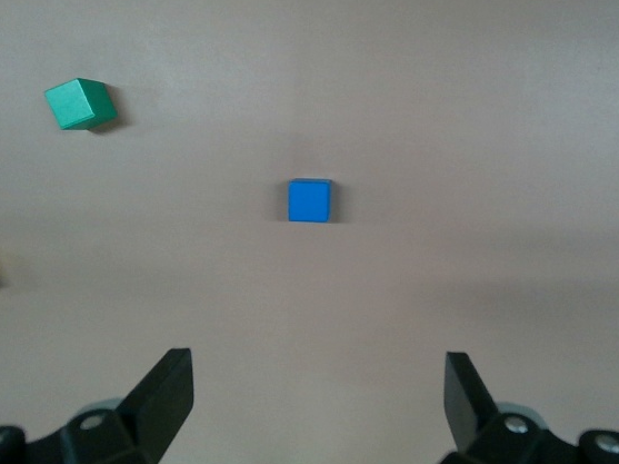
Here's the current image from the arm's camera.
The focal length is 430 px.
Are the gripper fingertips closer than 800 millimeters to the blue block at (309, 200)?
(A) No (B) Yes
B
